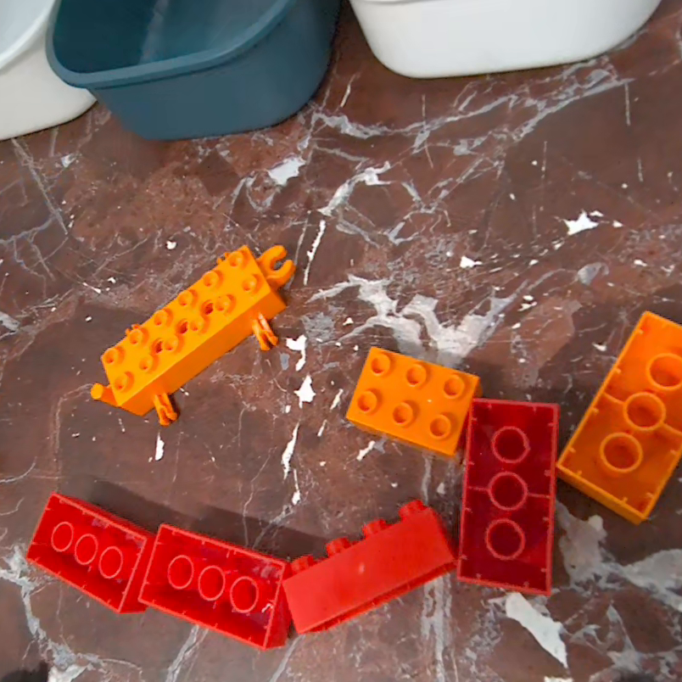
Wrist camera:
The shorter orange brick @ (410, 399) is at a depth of 9.3 inches.
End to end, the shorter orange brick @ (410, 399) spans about 1.9 inches.
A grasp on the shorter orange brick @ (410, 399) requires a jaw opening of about 1.2 inches.
